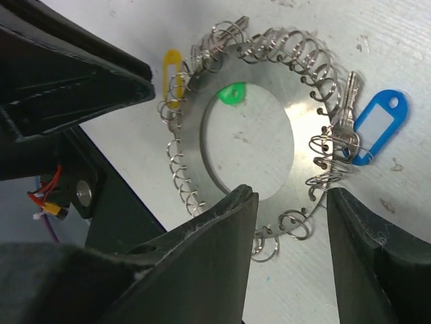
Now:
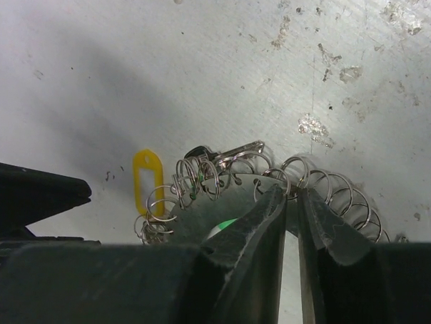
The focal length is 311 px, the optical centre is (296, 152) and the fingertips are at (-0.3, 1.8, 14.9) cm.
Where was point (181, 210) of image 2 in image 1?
[189, 92]
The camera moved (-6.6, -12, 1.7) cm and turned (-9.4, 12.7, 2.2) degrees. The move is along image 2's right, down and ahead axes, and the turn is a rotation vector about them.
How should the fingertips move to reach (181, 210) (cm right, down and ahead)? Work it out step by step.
In image 1: (189, 92)
Lens distortion: small
Corrected for the turn = (189, 92) rotated by (9.4, -12.7, -2.2) degrees = (92, 33)
Disparity in y = 33 − 210 = -177 px
Pixels from centre = 33 − 152 = -119 px
Depth = (focal length × move down − pixels from centre × move ahead) ÷ disparity = (311 × (-12) − (-119) × 1.7) ÷ (-177) = (-3732 − (-202.3)) ÷ (-177) = -3529.7 ÷ (-177) = 19.9 cm
Right of the camera = (x − centre x) × depth ÷ focal length = (181 − 296) × 19.9 ÷ 311 = -7.4 cm
Down from the camera = (y − centre y) × depth ÷ focal length = (210 − 152) × 19.9 ÷ 311 = 3.7 cm
From the fingertips = (right, down, depth) − fingertips = (-7.4, 3.7, 19.9) − (-0.3, 1.8, 14.9) = (-7.1, 1.9, 5.0) cm
Between the fingers? no
